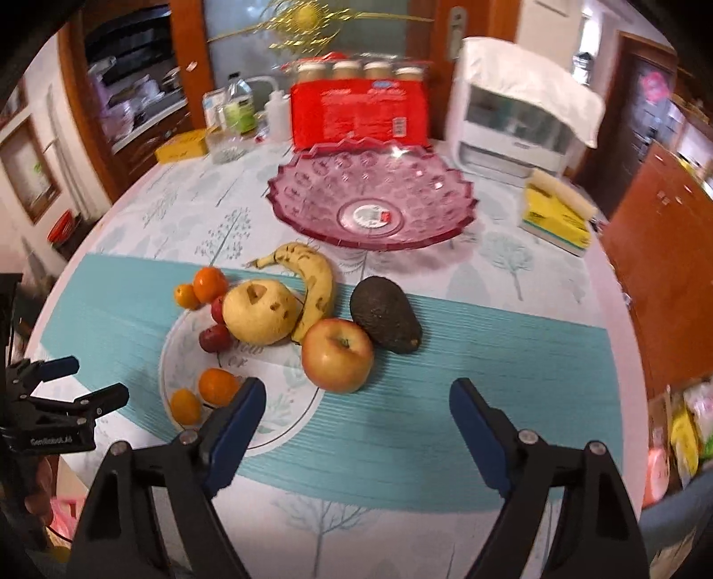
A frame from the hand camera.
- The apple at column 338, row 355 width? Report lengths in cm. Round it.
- Around 6 cm
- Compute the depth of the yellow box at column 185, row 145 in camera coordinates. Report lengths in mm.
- Around 514 mm
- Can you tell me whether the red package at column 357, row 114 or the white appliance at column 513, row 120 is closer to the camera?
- The white appliance
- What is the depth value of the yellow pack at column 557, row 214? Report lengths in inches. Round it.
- Around 13 in
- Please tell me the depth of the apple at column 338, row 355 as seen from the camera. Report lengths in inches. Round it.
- Around 8 in
